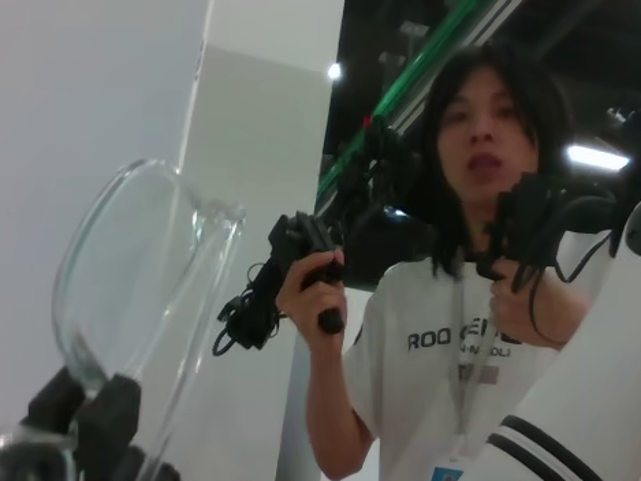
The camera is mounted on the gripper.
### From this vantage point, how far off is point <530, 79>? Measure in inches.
43.2 inches

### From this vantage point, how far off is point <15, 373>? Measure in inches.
29.0 inches

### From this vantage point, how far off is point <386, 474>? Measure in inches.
42.8 inches

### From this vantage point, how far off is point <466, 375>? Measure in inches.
41.6 inches

